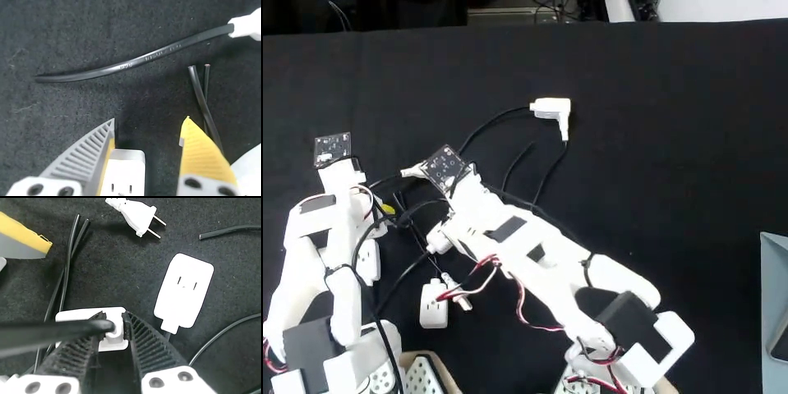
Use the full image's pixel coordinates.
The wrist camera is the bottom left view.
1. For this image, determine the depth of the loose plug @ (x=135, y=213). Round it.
14 cm
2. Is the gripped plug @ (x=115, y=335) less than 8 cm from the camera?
no
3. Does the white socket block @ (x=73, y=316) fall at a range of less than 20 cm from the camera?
yes
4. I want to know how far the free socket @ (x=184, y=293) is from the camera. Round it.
13 cm
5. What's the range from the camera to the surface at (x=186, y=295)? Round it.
13 cm
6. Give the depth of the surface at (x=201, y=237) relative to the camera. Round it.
15 cm
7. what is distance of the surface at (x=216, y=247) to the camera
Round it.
16 cm
